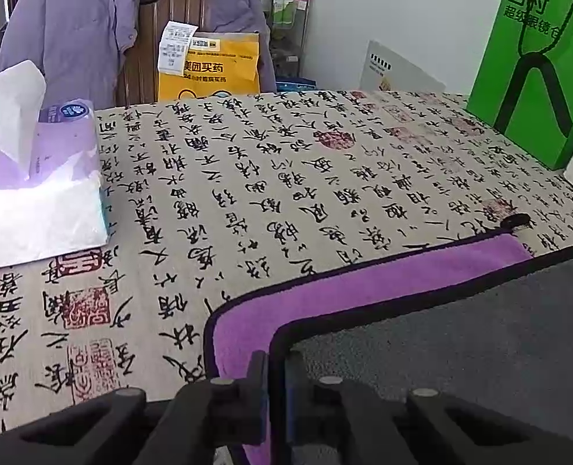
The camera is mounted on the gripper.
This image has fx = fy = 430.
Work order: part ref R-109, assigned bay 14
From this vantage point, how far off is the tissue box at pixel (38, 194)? The depth is 25.0 cm.
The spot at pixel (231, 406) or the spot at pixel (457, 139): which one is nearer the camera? Should be the spot at pixel (231, 406).
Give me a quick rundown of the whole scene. A table is covered with a beige cloth printed with dark calligraphy-style characters and reddish seal-like marks. Two dark-edged fabric pieces, one purple and one grey, overlap at the lower right, with dark gripper fingers blurred at the bottom edge. A white and purple package sits at the left, a yellow packet at the back, and something bright green at the upper right.
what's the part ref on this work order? R-109
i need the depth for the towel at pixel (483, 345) That's 19.8 cm.
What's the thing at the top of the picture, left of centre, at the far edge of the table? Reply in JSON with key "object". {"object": "yellow packet with a white label"}
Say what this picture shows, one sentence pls A gripper's view of purple and grey cloths with black edging lying on a table covered in a calligraphy-print tablecloth.
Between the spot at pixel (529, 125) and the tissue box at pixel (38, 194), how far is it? It comes to 57.9 cm.
